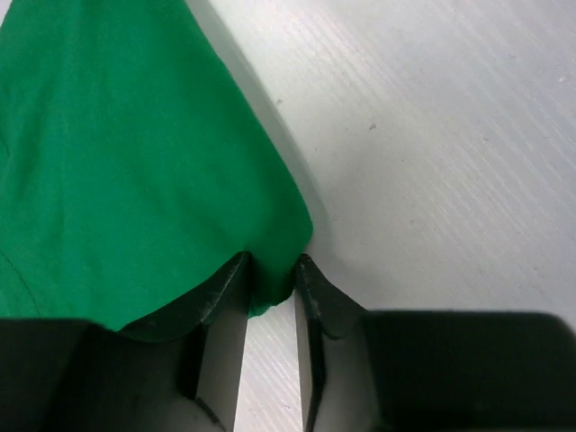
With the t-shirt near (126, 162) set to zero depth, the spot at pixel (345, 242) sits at -3.0 centimeters.
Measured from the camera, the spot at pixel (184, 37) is 14.7 centimeters away.
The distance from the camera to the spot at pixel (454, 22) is 10.6 centimeters.
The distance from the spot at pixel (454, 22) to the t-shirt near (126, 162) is 14.8 centimeters.
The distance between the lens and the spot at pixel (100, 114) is 17.2 centimeters.
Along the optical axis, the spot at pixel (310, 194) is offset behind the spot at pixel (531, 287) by 3.0 centimeters.
